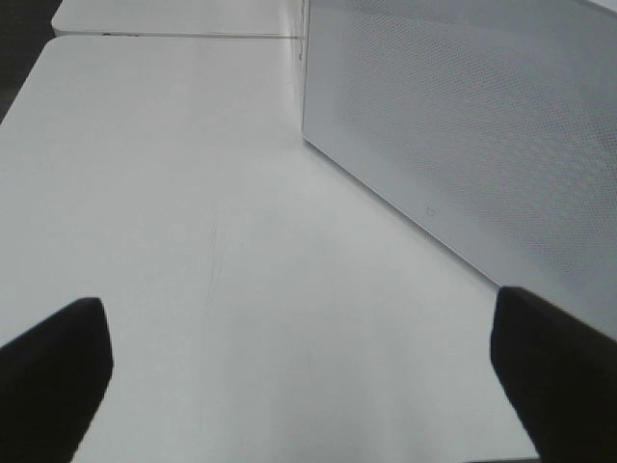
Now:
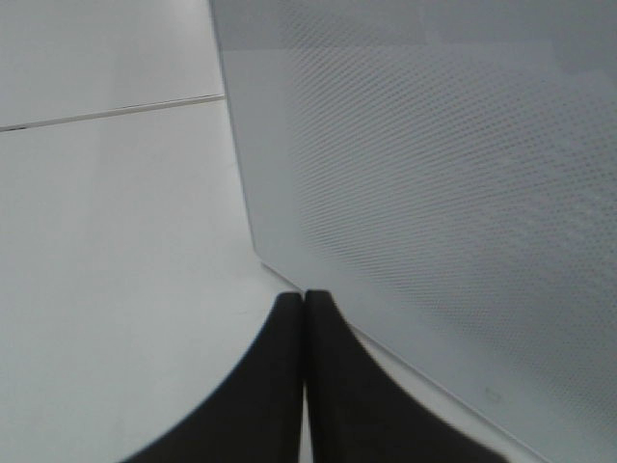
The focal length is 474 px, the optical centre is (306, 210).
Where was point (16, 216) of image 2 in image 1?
[139, 92]
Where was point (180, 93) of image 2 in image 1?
[253, 29]
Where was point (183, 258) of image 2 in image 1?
[253, 133]
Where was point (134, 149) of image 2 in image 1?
[219, 63]
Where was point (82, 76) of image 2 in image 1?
[179, 5]
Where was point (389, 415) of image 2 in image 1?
on the gripper
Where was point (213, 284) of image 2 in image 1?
[271, 150]
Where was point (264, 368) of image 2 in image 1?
on the gripper
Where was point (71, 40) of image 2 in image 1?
out of view
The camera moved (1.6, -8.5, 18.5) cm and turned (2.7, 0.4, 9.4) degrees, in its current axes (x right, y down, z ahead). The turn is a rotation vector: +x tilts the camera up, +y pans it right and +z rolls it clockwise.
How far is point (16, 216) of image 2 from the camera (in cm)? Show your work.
Match in image 1: (139, 92)
Lens distortion: small
Corrected for the turn = (139, 92) rotated by (-2.7, -0.4, -9.4) degrees = (122, 144)
Parallax in x = 122 - 16 = 106 px
Pixels from centre = 122 - 306 = -184 px
Depth = (focal length · move right - pixels from centre · move ahead) / parallax = (474 · 1.6 - (-184) · 18.5) / 106 = (758.4 - (-3404)) / 106 = 4162.4 / 106 = 39.3 cm
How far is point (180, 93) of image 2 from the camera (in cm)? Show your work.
Match in image 1: (253, 29)
Lens distortion: small
Corrected for the turn = (253, 29) rotated by (-2.7, -0.4, -9.4) degrees = (224, 65)
Parallax in x = 224 - 180 = 44 px
Pixels from centre = 224 - 306 = -82 px
Depth = (focal length · move right - pixels from centre · move ahead) / parallax = (474 · 1.6 - (-82) · 18.5) / 44 = (758.4 - (-1517)) / 44 = 2275.4 / 44 = 51.7 cm
